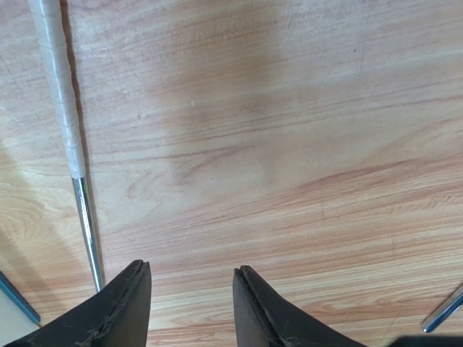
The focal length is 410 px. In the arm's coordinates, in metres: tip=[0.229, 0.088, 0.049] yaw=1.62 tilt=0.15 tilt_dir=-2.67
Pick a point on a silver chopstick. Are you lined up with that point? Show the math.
Silver chopstick: pixel (66, 120)
Spot straight below the gripper: (195, 203)
Error right in the image ~ -0.047 m
Error up in the image ~ 0.040 m
Image right, in the arm's axes = (cos(yaw), sin(yaw)) = (cos(1.62), sin(1.62)) = (-0.049, 0.999)
Image up, in the arm's axes = (-sin(yaw), cos(yaw)) = (-0.999, -0.049)
Move = error right * image right + error up * image up = -0.047 * (-0.049, 0.999) + 0.040 * (-0.999, -0.049) = (-0.038, -0.049) m
Target = tip + move = (0.229, 0.088) + (-0.038, -0.049) = (0.191, 0.039) m
Length of the move = sqrt((-0.038)**2 + (-0.049)**2) = 0.062 m
Lined up (within 0.02 m)? 0.062 >= 0.02, so no
